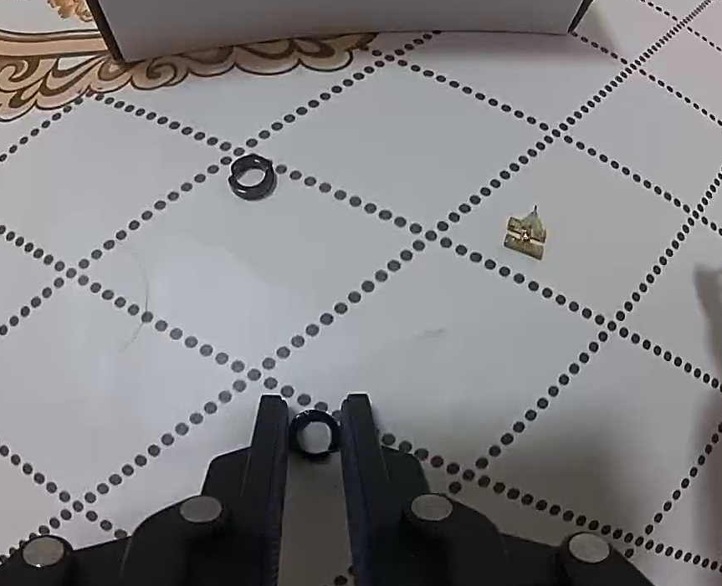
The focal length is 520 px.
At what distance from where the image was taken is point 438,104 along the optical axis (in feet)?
0.528

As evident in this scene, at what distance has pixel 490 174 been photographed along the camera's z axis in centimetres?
15.5

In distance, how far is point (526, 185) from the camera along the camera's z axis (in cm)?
15.5

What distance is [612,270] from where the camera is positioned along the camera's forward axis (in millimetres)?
150

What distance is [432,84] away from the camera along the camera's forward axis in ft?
0.535

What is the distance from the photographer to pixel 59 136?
0.479ft

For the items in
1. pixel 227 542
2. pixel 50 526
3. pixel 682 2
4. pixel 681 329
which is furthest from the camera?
pixel 682 2

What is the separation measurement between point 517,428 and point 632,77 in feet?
0.484

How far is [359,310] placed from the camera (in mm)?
139

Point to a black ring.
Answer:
(312, 435)

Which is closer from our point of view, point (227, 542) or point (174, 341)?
point (227, 542)

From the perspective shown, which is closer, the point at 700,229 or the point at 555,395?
the point at 555,395

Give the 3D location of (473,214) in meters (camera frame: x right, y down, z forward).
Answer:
(0.034, -0.023, 0.150)

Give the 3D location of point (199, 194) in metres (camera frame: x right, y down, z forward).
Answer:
(-0.047, -0.029, 0.144)

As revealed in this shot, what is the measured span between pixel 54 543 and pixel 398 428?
0.294 feet

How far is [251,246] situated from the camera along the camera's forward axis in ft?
0.463

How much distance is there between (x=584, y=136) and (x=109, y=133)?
0.162 metres

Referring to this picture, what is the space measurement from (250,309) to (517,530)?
0.096 m
